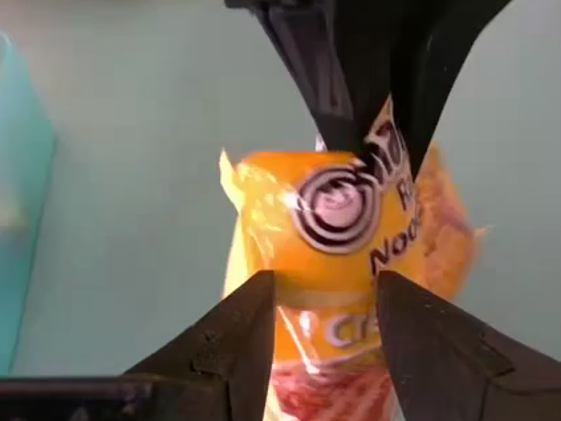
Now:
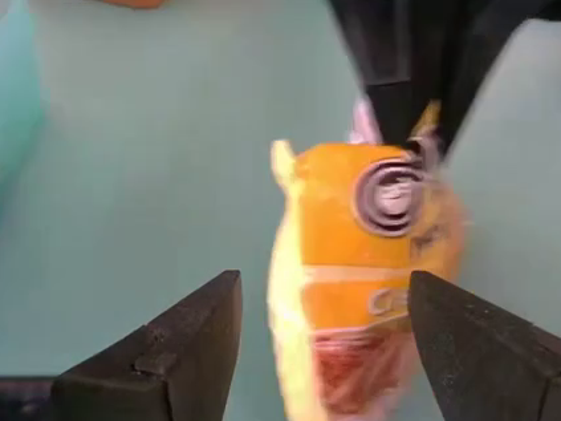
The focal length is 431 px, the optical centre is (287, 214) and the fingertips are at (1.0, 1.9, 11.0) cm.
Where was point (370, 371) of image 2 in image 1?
[348, 413]
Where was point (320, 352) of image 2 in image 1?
[281, 389]
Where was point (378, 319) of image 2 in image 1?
[345, 352]
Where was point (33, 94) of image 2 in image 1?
[42, 129]
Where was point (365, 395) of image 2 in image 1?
out of view
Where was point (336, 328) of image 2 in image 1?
[296, 361]
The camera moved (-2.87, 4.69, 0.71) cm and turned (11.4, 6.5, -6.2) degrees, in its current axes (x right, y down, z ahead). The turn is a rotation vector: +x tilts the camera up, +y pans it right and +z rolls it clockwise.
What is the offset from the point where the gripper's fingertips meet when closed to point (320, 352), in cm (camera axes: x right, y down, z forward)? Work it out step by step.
Match in image 1: (281, 389)
Lens distortion: small
Corrected for the turn = (281, 389) rotated by (-11.4, -6.5, 6.2) degrees = (202, 497)
Disparity in y = 497 - 352 = 145 px
Pixels from centre = 497 - 214 = 283 px
Depth = (focal length * move down - pixels from centre * move ahead) / disparity = (431 * 4.69 - 283 * 0.71) / 145 = (2021.39 - 200.93) / 145 = 1820.46 / 145 = 12.6 cm
Right of the camera = (x - centre x) * depth / focal length = (320 - 287) * 12.6 / 431 = 1.0 cm
Down from the camera = (y - centre y) * depth / focal length = (352 - 214) * 12.6 / 431 = 4.0 cm
Offset = (right, down, depth) - fingertips = (1.0, 4.0, 12.6) - (1.0, 1.9, 11.0) = (0.0, 2.1, 1.6) cm
Would closing now pinch that exact spot? no
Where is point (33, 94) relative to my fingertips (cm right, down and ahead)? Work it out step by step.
Match in image 1: (42, 129)
Lens distortion: small
Corrected for the turn = (42, 129) rotated by (-11.4, -6.5, 6.2) degrees = (-13, 183)
Disparity in y = 183 - 94 = 89 px
Pixels from centre = 183 - 214 = -31 px
Depth = (focal length * move down - pixels from centre * move ahead) / disparity = (431 * 4.69 - (-31) * 0.71) / 89 = (2021.39 - (-22.01)) / 89 = 2043.4 / 89 = 23.0 cm
Right of the camera = (x - centre x) * depth / focal length = (33 - 287) * 23.0 / 431 = -13.6 cm
Down from the camera = (y - centre y) * depth / focal length = (94 - 214) * 23.0 / 431 = -6.4 cm
Offset = (right, down, depth) - fingertips = (-13.6, -6.4, 23.0) - (1.0, 1.9, 11.0) = (-14.6, -8.3, 12.0) cm
Would closing now pinch that exact spot? no
